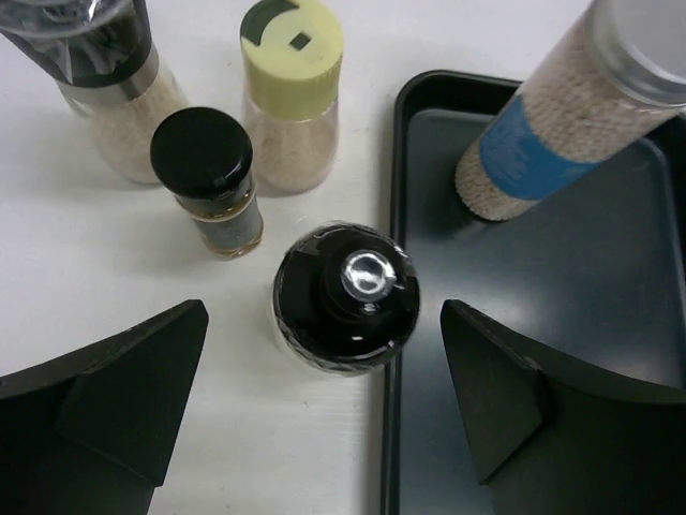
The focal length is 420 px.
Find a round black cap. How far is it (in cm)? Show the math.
Location: (200, 149)
Edge pixels: (150, 153), (252, 153)
Size in the image = 252 − 150 = 102 px
Actual size ≈ 4.0 cm
Distance = focal length × actual size ÷ size in the image = 420 × 4.0 ÷ 102 = 16.5 cm
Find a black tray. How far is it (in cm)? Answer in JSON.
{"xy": [582, 274], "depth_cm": 29.3}
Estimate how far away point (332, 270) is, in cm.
12.7
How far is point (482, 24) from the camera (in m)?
0.337
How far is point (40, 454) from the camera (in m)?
0.068
